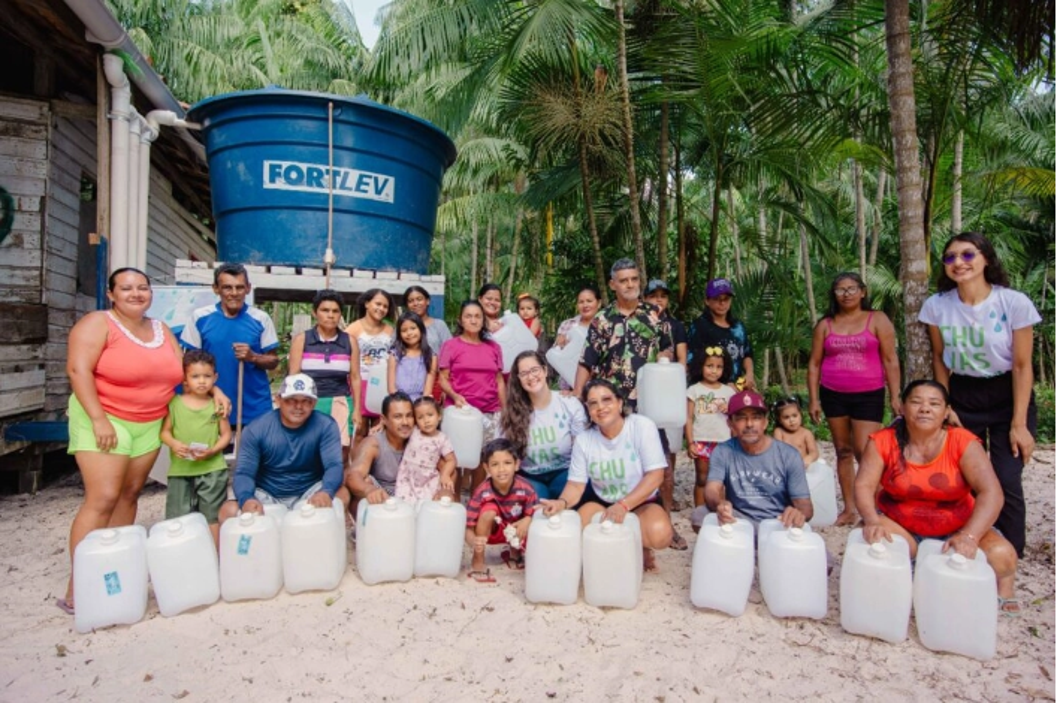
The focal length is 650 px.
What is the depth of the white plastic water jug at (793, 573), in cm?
279.1
